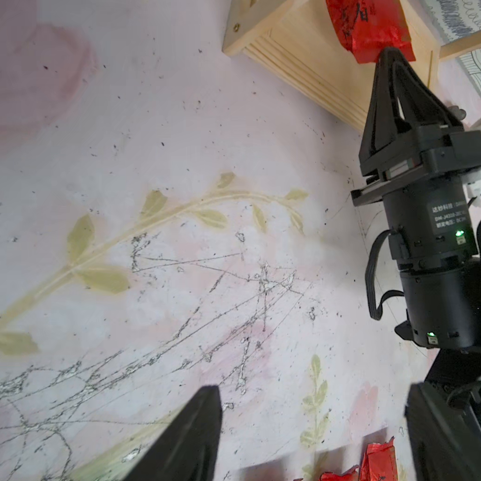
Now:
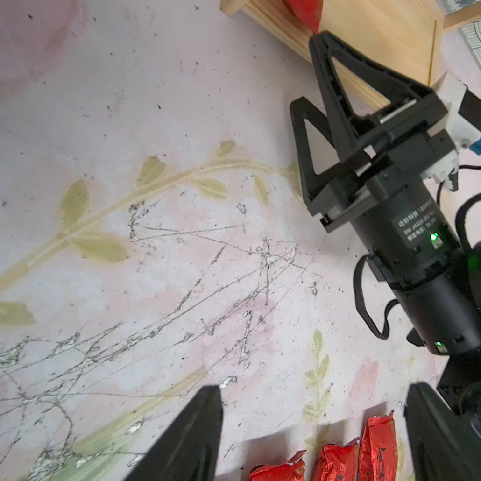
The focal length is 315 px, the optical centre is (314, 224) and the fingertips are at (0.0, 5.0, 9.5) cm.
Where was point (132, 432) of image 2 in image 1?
[129, 459]
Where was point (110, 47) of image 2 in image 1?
[118, 91]
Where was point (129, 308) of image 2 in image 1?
[129, 337]
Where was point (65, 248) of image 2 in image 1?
[70, 280]
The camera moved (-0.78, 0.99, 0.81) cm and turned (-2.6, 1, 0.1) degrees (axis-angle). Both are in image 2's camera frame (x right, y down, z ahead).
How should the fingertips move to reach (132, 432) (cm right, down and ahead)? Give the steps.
Same point in image 1: (129, 459)
Lens distortion: small
With the camera's turn undone = (129, 459) rotated by (2.6, -1, -0.1) degrees = (128, 440)
Shift in y = 440 - 432 = 8 px, too small to triangulate
Depth ~ 20.1 cm
Right of the camera ~ -11.6 cm
Down from the camera ~ 12.5 cm
Offset = (right, down, depth) - fingertips = (-11.6, 12.5, 20.1) - (0.0, 5.0, 9.5) = (-11.6, 7.5, 10.6) cm
Would the fingertips close on that exact spot? no
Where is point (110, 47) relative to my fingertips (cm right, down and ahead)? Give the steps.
Same point in image 1: (118, 91)
Lens distortion: small, but non-square pixels can throw off triangulation
Depth ~ 18.5 cm
Right of the camera ~ -12.0 cm
Down from the camera ~ -9.8 cm
Offset = (right, down, depth) - fingertips = (-12.0, -9.8, 18.5) - (0.0, 5.0, 9.5) = (-12.0, -14.8, 9.0) cm
Would the fingertips close on that exact spot? no
